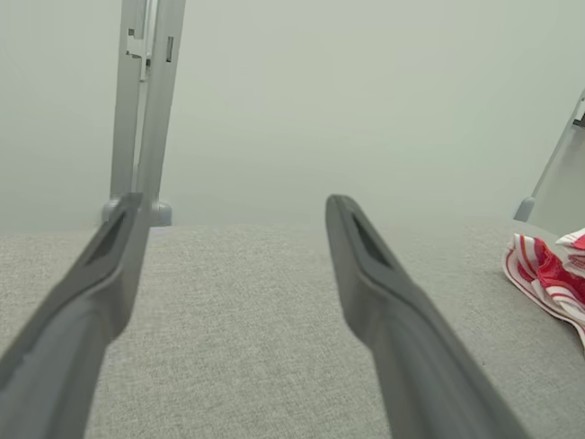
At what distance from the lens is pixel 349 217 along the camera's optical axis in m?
0.100

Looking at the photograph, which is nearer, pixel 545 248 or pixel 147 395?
pixel 147 395

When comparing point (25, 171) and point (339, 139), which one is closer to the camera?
point (25, 171)

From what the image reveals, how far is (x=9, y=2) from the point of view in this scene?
46.4 centimetres

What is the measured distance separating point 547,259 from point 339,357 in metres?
0.252

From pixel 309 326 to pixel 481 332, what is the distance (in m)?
0.145

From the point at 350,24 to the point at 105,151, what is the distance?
433 millimetres

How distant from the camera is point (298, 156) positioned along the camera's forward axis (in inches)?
30.75

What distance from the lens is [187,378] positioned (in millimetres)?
253

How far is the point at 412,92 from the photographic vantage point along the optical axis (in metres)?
0.827

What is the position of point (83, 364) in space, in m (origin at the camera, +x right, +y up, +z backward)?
(-0.033, -0.023, -0.067)

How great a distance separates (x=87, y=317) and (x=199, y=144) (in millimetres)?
634

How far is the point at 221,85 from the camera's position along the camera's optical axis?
0.645m

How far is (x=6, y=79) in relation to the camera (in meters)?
0.505

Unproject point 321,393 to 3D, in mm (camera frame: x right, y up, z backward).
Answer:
(16, -102, -271)

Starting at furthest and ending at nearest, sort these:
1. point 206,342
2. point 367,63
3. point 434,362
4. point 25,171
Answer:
point 367,63 > point 25,171 > point 206,342 > point 434,362

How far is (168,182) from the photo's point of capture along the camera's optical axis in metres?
0.687

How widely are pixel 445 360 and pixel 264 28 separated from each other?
0.642 metres

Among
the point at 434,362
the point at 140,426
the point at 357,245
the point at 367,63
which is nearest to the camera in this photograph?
the point at 434,362

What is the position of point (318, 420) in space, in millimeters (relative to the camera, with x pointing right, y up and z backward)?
(14, -111, -255)

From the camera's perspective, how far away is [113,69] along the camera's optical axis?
0.565m

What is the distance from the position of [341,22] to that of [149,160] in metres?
0.373

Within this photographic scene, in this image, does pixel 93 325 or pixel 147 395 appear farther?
pixel 147 395
